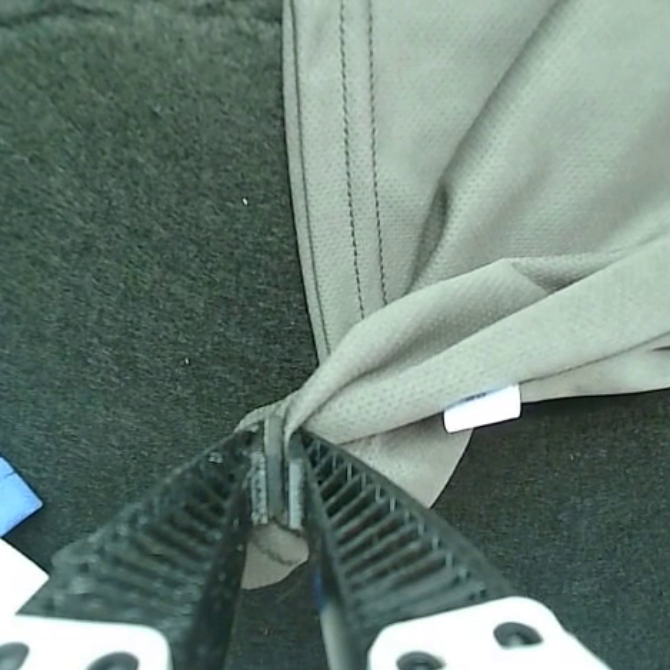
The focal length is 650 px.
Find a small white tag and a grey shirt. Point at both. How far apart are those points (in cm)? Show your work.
Small white tag: at (483, 412), depth ≈ 15.0 cm
Grey shirt: at (540, 215), depth ≈ 15.3 cm
Offset in the image plane ≈ 4.8 cm
Depth offset = 15.3 − 15.0 = 0.3 cm
Distance = √(offset in the image plane² + depth offset²) = √(4.8² + 0.3²) = 4.8 cm
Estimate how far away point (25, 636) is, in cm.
7.3
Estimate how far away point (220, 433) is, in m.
0.183
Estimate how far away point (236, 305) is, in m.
0.171
